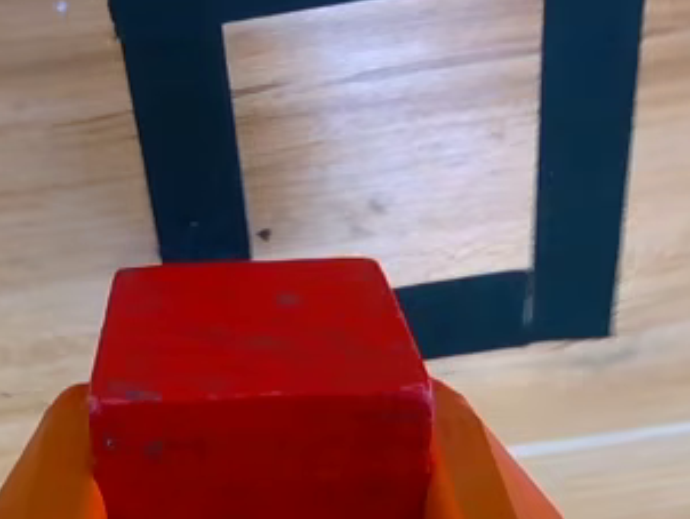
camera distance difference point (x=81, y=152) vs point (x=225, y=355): 7.3 centimeters
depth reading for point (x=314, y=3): 18.0 centimeters
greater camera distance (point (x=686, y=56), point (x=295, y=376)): point (x=686, y=56)
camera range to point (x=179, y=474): 10.2 centimeters
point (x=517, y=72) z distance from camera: 19.3 centimeters
